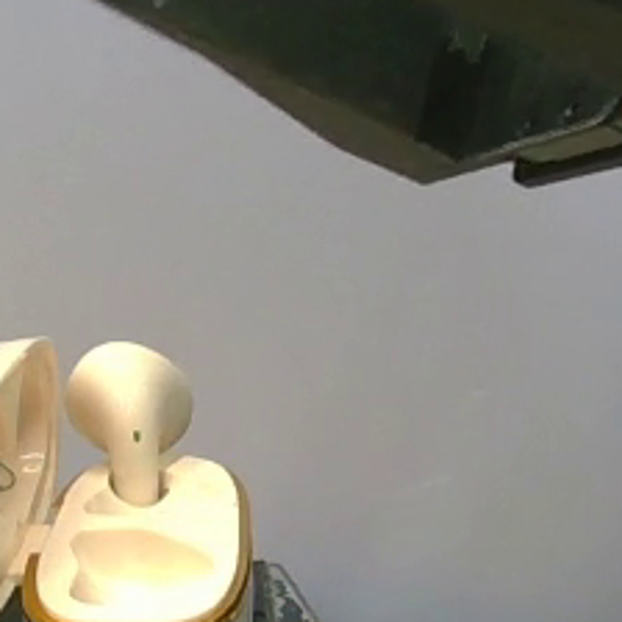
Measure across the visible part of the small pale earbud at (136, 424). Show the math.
Real size ≈ 1.5 cm
Edge pixels: (67, 398), (176, 440)
Size in the image = √((176 - 67)² + (440 - 398)²) = 117 px
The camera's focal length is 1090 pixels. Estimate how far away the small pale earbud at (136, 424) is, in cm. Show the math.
Depth = focal length × real size / size in the image = 1090 × 1.5 / 117 = 14.0 cm
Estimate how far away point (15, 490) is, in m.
0.125
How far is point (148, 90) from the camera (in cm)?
69.9
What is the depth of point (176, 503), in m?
0.131
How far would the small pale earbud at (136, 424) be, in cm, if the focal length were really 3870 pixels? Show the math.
Depth = focal length × real size / size in the image = 3870 × 1.5 / 117 = 49.6 cm
